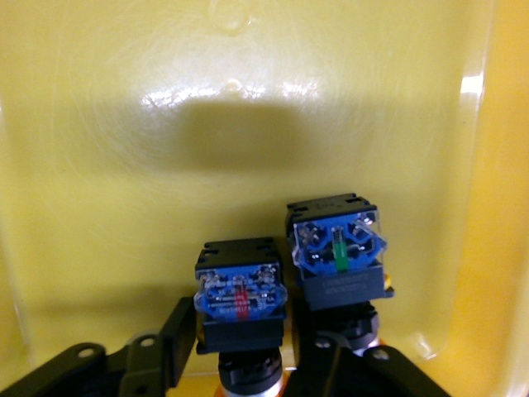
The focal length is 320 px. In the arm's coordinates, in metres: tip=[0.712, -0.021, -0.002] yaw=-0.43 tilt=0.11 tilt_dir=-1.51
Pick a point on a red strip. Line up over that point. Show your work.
Red strip: pixel (240, 298)
Going straight down, the gripper lands at: (245, 316)
Error right in the picture ≈ -0.002 m
Error up in the picture ≈ 0.028 m
Picture right, in the arm's axes = (cos(yaw), sin(yaw)) = (cos(-0.43), sin(-0.43)) = (0.909, -0.417)
Picture up, in the arm's axes = (-sin(yaw), cos(yaw)) = (0.417, 0.909)
Move = error right · picture right + error up · picture up = -0.002 · (0.909, -0.417) + 0.028 · (0.417, 0.909) = (0.010, 0.026) m
Goal = tip + move = (0.712, -0.021) + (0.010, 0.026) = (0.722, 0.005) m
Distance to move = √(0.010² + 0.026²) = 0.028 m
Lined up before the move (within 0.02 m)? 0.028 ≥ 0.02, so no
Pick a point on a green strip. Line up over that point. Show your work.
Green strip: pixel (338, 255)
Going straight down, the gripper lands at: (245, 316)
Error right in the picture ≈ 0.036 m
Error up in the picture ≈ 0.046 m
Picture right, in the arm's axes = (cos(yaw), sin(yaw)) = (cos(-0.43), sin(-0.43)) = (0.909, -0.417)
Picture up, in the arm's axes = (-sin(yaw), cos(yaw)) = (0.417, 0.909)
Move = error right · picture right + error up · picture up = 0.036 · (0.909, -0.417) + 0.046 · (0.417, 0.909) = (0.052, 0.027) m
Goal = tip + move = (0.712, -0.021) + (0.052, 0.027) = (0.764, 0.006) m
Distance to move = √(0.052² + 0.027²) = 0.059 m
Lined up before the move (within 0.02 m)? 0.059 ≥ 0.02, so no
